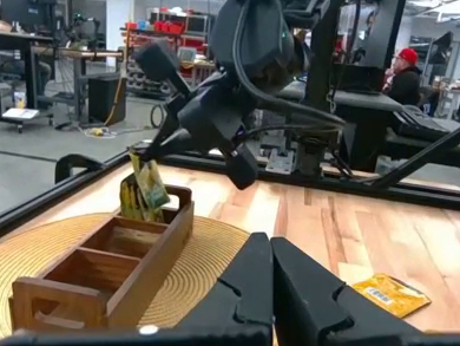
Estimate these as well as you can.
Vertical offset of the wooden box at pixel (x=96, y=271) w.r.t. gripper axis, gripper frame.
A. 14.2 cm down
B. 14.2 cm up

A

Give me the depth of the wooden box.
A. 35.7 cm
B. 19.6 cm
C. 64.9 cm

A

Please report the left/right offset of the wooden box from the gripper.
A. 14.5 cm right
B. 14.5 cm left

B

